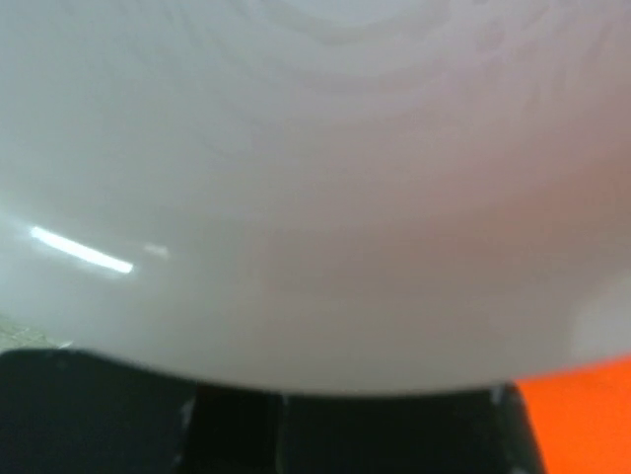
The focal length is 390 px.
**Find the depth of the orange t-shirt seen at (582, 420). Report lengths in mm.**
191 millimetres

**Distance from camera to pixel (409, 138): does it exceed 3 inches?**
yep

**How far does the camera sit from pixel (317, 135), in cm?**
13.6 centimetres

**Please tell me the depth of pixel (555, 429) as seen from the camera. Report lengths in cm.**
19.6 centimetres

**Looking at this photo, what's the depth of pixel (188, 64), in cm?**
12.8 centimetres

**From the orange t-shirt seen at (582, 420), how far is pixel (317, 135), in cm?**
19.2 centimetres

